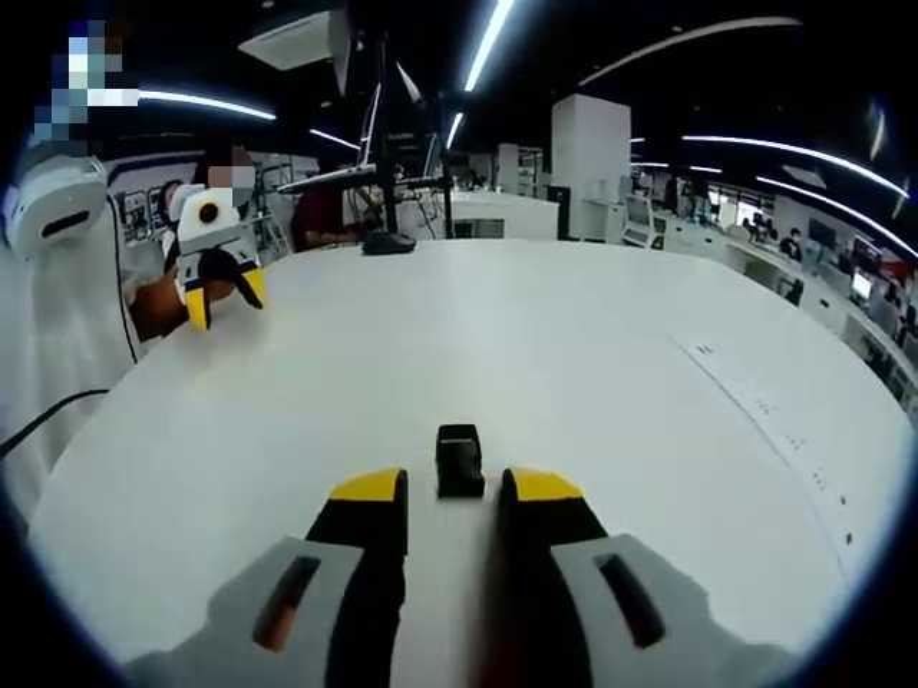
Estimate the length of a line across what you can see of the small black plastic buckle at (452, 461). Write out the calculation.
Actual span ≈ 1.8 cm
Edges: (436, 461), (481, 461)
Apparent span = 481 - 436 = 45 px
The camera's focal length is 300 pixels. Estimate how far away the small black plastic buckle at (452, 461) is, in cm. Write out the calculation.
Depth = focal length * actual span / apparent span = 300 * 1.8 / 45 = 12.0 cm
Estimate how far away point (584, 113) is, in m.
3.262
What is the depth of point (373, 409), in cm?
17.3
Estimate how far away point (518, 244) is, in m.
0.573
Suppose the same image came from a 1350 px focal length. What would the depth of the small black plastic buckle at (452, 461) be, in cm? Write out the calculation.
Depth = focal length * actual span / apparent span = 1350 * 1.8 / 45 = 54.0 cm
